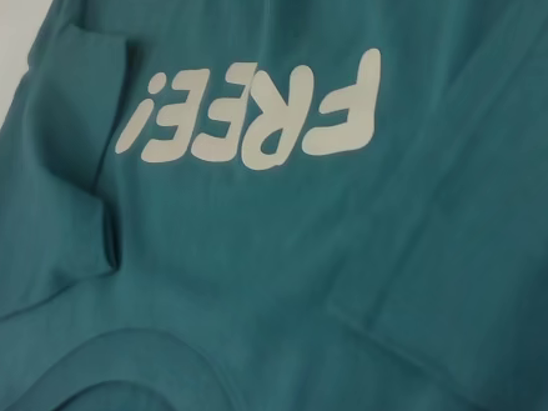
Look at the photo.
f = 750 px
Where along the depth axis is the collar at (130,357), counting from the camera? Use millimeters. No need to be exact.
I'd estimate 349 mm.
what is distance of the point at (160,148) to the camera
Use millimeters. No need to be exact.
Roughly 396 mm.
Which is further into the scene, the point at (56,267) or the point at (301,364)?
The point at (56,267) is the farther one.
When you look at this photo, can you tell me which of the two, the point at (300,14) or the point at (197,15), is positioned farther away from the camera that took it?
That's the point at (197,15).
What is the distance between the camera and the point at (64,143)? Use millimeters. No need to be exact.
About 442 mm.
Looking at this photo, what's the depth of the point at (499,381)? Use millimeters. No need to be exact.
231 mm or so.
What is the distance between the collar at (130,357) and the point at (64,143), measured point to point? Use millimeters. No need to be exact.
The distance is about 151 mm.
